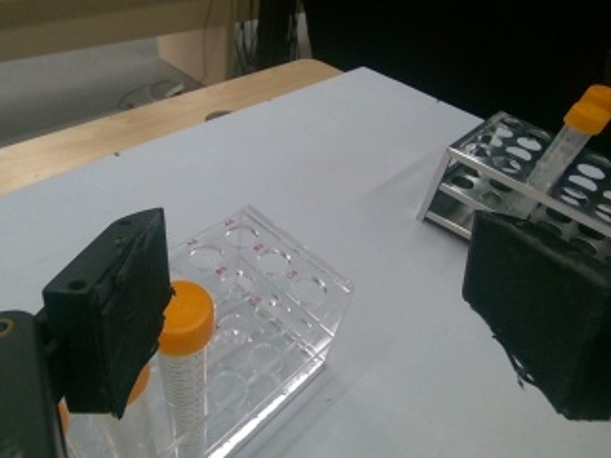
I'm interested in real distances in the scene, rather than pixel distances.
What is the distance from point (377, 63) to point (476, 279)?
1.355 meters

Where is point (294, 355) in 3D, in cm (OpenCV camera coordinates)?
(-0.5, 5.9, 19.4)

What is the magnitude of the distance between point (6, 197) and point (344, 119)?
0.348 meters

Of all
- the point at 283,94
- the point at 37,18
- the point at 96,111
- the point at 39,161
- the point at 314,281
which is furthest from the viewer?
the point at 96,111

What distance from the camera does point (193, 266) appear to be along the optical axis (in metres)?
0.200

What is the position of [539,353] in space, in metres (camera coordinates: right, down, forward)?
(0.041, 0.022, 0.076)

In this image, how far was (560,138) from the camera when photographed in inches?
10.89

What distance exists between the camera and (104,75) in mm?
1999

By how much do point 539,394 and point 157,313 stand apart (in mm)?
258

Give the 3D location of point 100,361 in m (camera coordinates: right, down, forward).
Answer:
(-0.034, 0.022, 0.066)

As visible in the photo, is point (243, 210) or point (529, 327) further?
point (243, 210)

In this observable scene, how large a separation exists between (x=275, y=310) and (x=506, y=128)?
27.1 cm

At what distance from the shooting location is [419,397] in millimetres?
245

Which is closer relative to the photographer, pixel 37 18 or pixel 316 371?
pixel 316 371

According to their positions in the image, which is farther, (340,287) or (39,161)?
(39,161)

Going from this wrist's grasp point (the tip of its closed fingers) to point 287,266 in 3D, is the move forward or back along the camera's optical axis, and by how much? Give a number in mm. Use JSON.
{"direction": "forward", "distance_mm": 96}

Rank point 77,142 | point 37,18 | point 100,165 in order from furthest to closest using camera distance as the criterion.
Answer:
point 37,18
point 77,142
point 100,165

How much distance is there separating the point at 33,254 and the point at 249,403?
0.630ft

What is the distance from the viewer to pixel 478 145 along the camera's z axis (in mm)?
327

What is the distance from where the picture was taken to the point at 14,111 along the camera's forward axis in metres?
1.652

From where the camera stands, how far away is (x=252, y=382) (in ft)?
0.572

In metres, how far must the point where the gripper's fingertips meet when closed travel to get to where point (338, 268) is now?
0.203

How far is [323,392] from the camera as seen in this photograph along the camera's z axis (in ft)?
0.780

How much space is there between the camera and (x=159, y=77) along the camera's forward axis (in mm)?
2055

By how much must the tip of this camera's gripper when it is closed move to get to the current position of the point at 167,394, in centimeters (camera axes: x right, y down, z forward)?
(-5.0, 5.6, 2.9)

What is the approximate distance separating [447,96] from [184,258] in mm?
1155

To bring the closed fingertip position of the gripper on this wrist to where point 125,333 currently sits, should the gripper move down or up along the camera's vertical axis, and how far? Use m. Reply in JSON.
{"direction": "down", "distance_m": 0.017}
